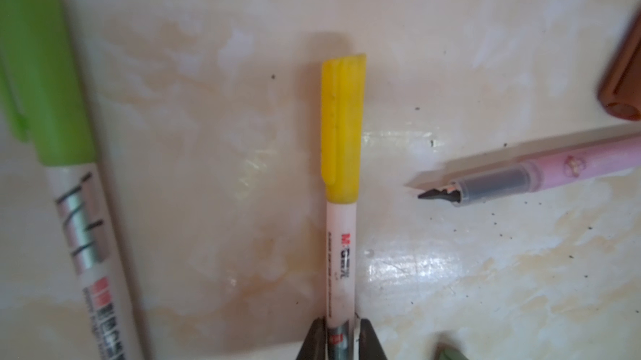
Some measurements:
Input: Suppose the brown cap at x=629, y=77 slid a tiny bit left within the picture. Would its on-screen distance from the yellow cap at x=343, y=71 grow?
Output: no
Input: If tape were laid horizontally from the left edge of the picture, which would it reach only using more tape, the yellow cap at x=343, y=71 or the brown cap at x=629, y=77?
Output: the brown cap
